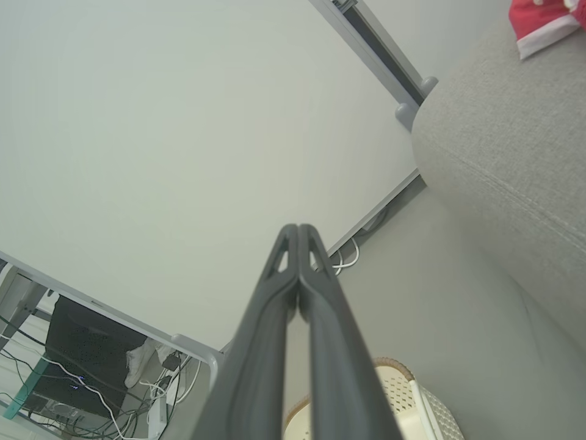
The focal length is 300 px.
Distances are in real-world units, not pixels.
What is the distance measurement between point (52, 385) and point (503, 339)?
194.7 cm

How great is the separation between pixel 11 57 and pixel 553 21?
2.860 ft

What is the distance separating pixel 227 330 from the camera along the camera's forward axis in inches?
39.58

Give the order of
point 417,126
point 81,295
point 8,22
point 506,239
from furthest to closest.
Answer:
point 81,295
point 8,22
point 417,126
point 506,239

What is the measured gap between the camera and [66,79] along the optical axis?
0.609 meters

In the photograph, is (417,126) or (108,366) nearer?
(417,126)

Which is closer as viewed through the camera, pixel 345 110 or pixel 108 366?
pixel 345 110

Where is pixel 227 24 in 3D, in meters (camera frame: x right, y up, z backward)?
(-0.131, 0.389, -0.588)

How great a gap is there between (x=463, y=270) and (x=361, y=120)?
0.401 m

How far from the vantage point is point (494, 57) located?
1.033ft

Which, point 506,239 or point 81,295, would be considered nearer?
point 506,239

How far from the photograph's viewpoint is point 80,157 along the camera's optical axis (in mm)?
689

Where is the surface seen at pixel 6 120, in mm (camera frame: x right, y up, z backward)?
(-623, 217, -634)

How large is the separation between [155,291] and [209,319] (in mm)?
189

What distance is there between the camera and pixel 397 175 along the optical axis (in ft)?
2.575

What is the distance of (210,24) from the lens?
1.921ft

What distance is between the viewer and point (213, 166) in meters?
0.728

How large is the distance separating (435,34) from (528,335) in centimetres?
61.5

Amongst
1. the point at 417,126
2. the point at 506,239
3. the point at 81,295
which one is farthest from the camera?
the point at 81,295

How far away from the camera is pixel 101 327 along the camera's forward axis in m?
1.725

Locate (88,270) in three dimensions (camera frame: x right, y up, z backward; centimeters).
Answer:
(-57.4, -14.1, -84.0)

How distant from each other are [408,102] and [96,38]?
2.214ft

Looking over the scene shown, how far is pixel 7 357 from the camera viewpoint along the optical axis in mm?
1283
